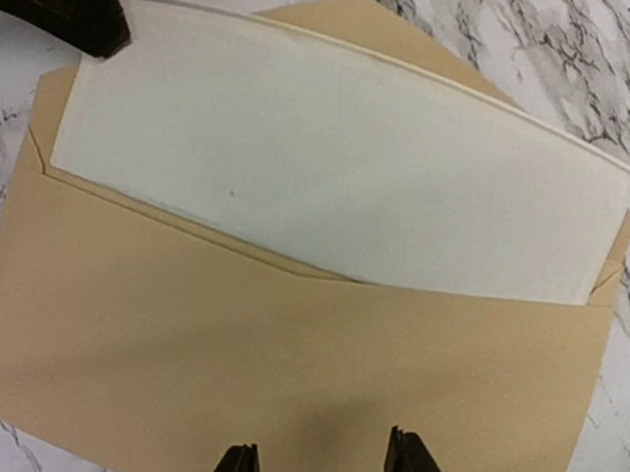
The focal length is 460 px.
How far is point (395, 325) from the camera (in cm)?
13.4
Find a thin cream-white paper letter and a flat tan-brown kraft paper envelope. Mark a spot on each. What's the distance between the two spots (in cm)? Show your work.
Thin cream-white paper letter: at (330, 172), depth ≈ 13.1 cm
Flat tan-brown kraft paper envelope: at (290, 383), depth ≈ 13.3 cm
Offset across the image ≈ 6.4 cm
Depth offset = 13.3 - 13.1 = 0.2 cm
Distance = sqrt(offset across the image^2 + depth offset^2) = sqrt(6.4^2 + 0.2^2) = 6.4 cm
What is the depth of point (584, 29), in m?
0.144
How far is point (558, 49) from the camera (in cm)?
14.3
